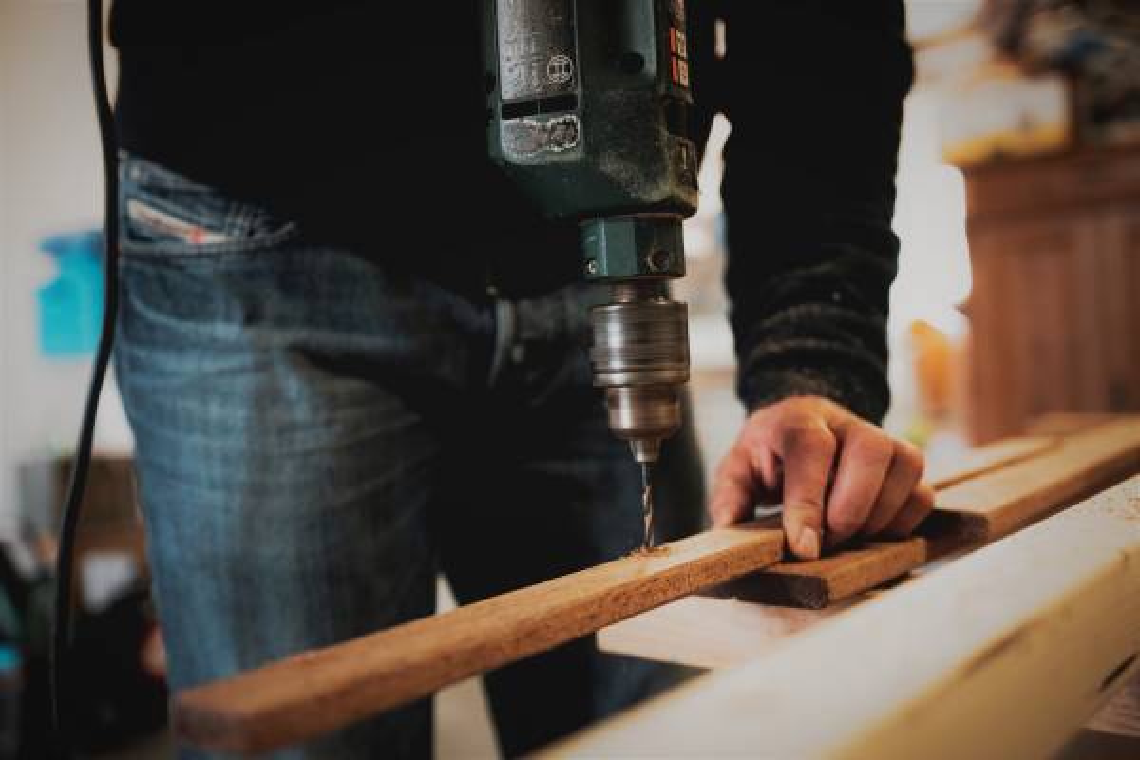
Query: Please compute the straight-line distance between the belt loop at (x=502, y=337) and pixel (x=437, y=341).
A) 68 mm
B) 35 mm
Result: B)
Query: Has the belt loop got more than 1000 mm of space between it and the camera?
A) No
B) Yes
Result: A)
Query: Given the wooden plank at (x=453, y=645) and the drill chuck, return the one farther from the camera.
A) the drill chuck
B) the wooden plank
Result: A)
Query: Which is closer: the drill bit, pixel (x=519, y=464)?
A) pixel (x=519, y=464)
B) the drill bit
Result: B)
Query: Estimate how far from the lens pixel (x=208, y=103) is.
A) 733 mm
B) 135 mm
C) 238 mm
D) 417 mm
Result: A)
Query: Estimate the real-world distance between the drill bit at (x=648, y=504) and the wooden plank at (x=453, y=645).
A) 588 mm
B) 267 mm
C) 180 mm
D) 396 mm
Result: C)
